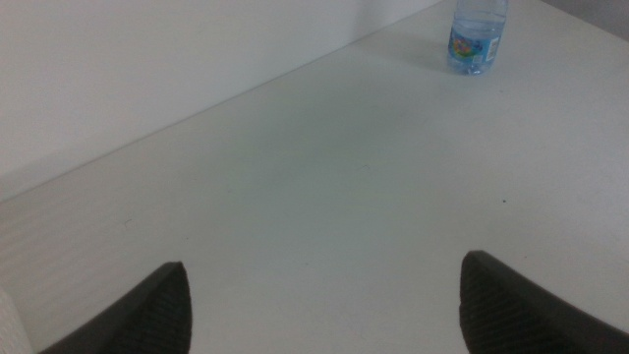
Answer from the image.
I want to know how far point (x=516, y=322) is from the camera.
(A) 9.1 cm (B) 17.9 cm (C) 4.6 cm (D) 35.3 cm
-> (A)
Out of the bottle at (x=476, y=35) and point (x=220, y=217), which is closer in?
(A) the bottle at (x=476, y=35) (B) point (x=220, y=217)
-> (B)
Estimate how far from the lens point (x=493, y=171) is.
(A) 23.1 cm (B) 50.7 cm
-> (B)
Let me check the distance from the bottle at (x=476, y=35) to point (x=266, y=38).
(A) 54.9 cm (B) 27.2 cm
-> (B)
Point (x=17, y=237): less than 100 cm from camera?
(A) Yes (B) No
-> (A)
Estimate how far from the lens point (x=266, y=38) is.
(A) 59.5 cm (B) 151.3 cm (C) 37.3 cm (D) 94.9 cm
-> (A)
